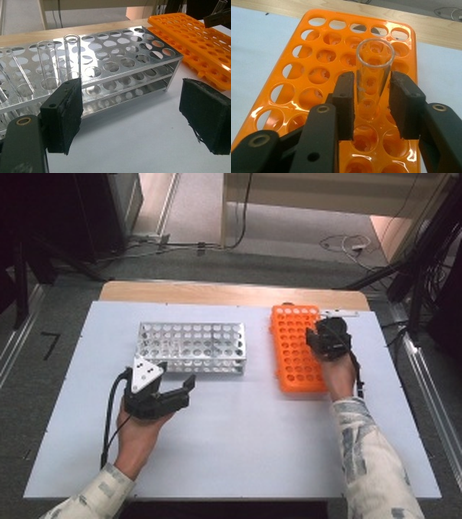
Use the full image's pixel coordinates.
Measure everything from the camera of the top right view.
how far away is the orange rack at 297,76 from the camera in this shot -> 13.5 centimeters.
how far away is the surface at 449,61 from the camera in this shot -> 20.6 centimeters.
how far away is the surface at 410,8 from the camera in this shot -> 134.5 centimeters.
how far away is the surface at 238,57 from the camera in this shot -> 20.7 centimeters.
